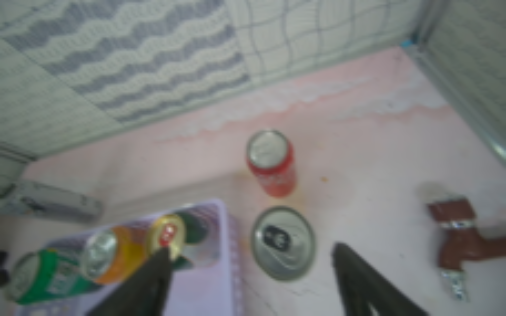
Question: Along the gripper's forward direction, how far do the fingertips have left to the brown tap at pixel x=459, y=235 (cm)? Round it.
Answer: 9 cm

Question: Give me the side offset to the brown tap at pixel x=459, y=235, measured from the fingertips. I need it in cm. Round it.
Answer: right: 25 cm

